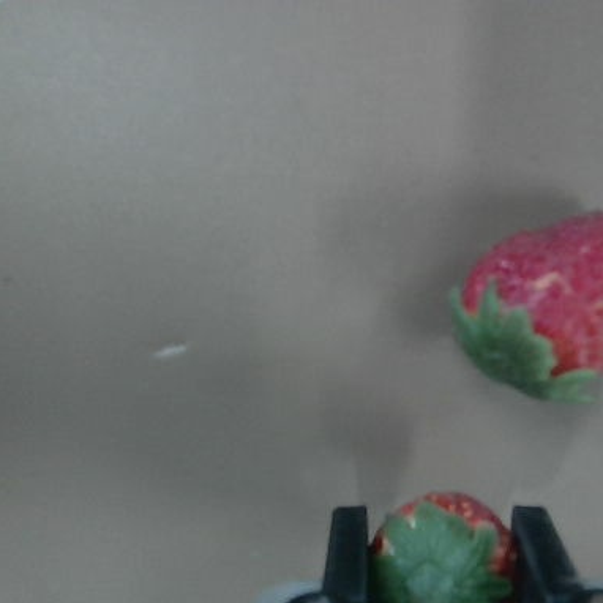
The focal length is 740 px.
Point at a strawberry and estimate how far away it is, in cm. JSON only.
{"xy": [542, 308], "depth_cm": 12.3}
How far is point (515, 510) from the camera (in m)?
0.155
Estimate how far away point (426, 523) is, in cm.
15.1
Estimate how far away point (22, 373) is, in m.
0.146
